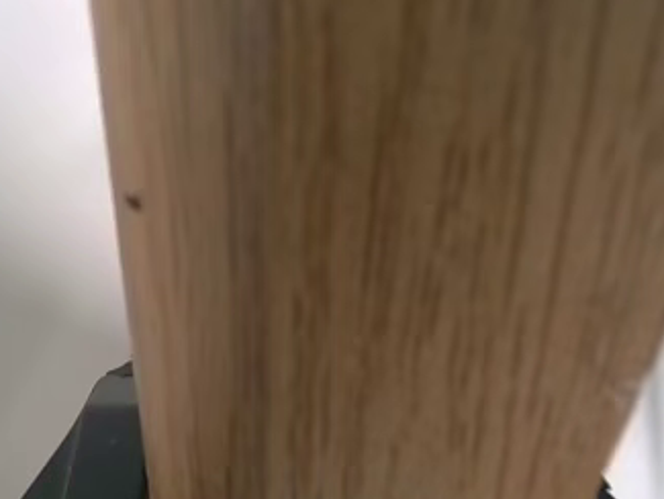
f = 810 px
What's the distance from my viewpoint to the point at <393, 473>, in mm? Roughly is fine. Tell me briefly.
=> It's 54mm away.
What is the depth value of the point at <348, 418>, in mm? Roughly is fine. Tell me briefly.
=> It's 52mm away.
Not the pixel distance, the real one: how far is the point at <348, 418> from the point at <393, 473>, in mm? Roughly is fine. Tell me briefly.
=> Around 5mm, point to point.
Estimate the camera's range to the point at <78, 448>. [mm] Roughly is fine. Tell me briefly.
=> Its depth is about 67mm.
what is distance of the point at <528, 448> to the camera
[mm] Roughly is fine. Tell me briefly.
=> I'd estimate 55mm.
